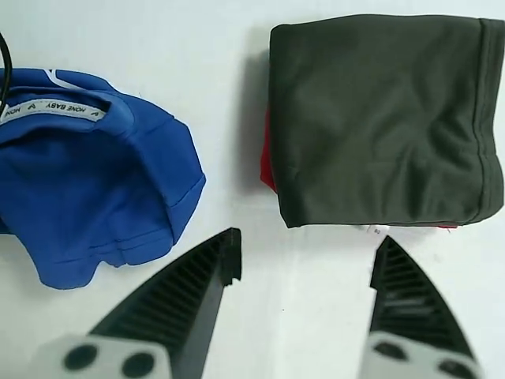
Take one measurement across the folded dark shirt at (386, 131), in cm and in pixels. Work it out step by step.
Actual size: about 15.1 cm
Opposite edges: (386, 15), (387, 224)
Size in the image = sqrt((387 - 386)^2 + (224 - 15)^2) = 209 px
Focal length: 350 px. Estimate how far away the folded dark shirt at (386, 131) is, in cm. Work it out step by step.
Depth = focal length * actual size / size in the image = 350 * 15.1 / 209 = 25.3 cm
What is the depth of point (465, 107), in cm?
26.1
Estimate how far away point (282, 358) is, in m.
0.280
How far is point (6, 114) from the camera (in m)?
0.223
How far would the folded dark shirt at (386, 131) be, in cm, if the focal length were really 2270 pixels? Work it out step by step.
Depth = focal length * actual size / size in the image = 2270 * 15.1 / 209 = 164.0 cm
